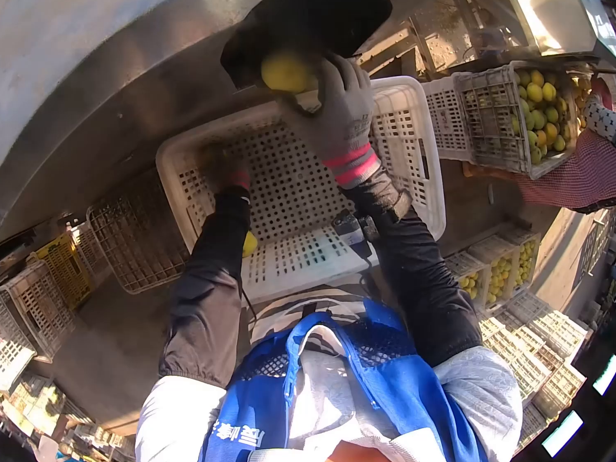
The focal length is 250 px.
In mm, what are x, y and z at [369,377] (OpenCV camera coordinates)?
(63, 149, 220)

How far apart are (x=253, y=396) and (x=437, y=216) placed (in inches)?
20.08

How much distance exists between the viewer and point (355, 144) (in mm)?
275

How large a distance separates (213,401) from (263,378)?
0.07 metres

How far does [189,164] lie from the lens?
20.80 inches

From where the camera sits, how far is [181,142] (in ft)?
1.31

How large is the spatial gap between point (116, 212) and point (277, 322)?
0.65 meters

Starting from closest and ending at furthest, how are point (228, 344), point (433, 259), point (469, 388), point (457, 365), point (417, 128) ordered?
1. point (469, 388)
2. point (457, 365)
3. point (228, 344)
4. point (433, 259)
5. point (417, 128)

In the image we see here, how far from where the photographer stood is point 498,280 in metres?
1.47

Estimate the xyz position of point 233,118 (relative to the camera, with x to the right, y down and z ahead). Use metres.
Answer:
(-0.127, -0.193, 0.395)

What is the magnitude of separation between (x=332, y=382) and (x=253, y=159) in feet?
1.92

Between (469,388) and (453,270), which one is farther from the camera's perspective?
(453,270)

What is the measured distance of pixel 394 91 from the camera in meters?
0.48

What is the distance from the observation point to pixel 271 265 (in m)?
0.61

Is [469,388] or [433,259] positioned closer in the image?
[469,388]

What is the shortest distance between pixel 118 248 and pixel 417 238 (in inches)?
36.40

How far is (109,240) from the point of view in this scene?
2.335 feet

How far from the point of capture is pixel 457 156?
2.752ft

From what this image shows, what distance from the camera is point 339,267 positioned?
54.0 centimetres

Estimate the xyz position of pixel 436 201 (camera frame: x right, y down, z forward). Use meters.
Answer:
(0.288, -0.063, 0.516)

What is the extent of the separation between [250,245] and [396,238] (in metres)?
0.47

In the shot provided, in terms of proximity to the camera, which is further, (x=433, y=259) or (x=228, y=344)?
(x=433, y=259)

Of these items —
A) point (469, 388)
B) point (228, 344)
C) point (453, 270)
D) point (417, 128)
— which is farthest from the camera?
point (453, 270)
